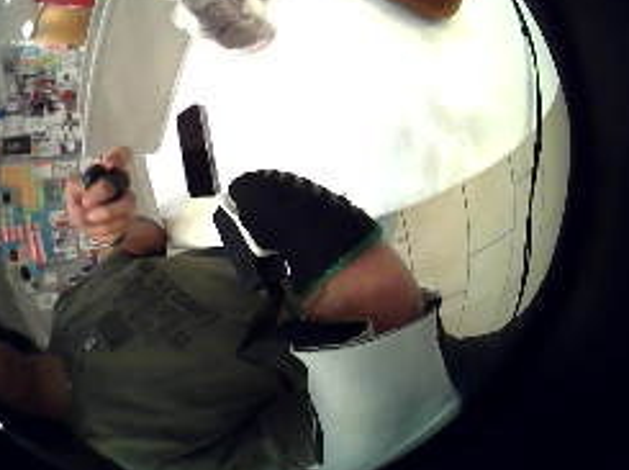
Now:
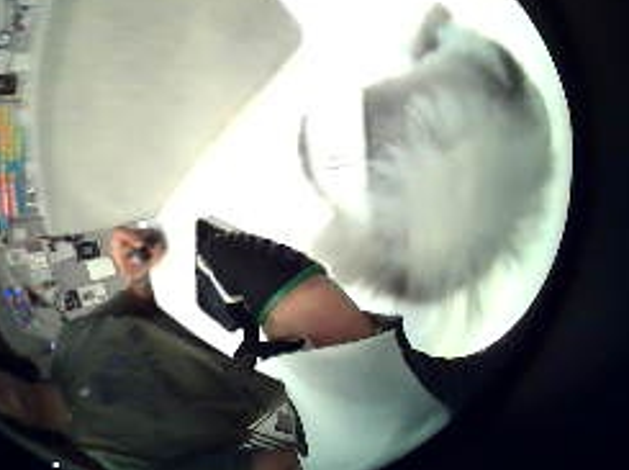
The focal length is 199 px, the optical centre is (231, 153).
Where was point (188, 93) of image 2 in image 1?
[154, 36]
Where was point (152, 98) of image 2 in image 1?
[141, 37]
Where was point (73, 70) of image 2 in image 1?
[115, 23]
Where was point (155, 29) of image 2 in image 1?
[139, 10]
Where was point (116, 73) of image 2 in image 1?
[128, 25]
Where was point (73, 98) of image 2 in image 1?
[114, 33]
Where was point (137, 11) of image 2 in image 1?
[133, 5]
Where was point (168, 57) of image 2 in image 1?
[144, 20]
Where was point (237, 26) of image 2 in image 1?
[165, 7]
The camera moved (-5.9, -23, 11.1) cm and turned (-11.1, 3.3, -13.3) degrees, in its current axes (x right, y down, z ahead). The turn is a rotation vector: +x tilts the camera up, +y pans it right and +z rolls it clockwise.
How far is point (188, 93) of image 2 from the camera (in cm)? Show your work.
Same point in image 1: (154, 36)
Lens distortion: too large to triangulate
Estimated depth ≈ 12.2 cm
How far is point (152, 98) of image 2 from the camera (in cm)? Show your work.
Same point in image 1: (141, 37)
Lens distortion: too large to triangulate
Estimated depth ≈ 10.8 cm
